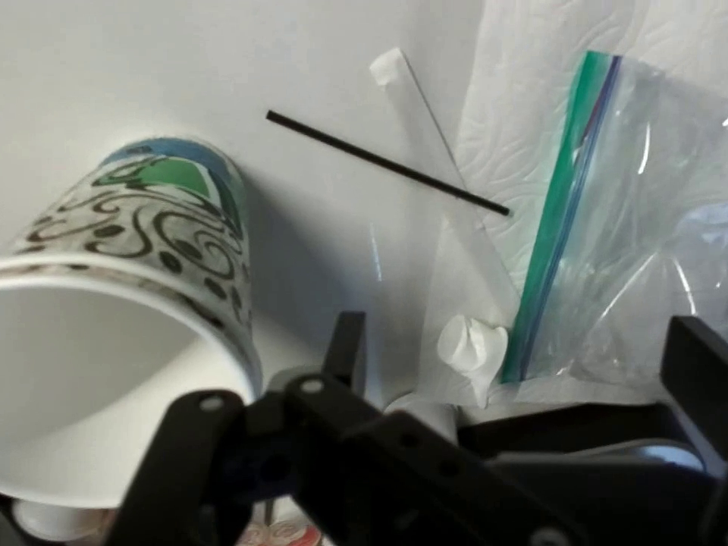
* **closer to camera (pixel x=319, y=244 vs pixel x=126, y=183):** pixel x=126, y=183
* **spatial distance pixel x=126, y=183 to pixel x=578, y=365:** 10.0 inches
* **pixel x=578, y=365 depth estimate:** 12.4 inches
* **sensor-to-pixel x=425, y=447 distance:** 3.5 inches
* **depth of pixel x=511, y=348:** 11.8 inches
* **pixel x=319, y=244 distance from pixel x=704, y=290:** 8.6 inches
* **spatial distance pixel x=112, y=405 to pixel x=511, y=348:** 7.8 inches
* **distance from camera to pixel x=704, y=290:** 12.0 inches
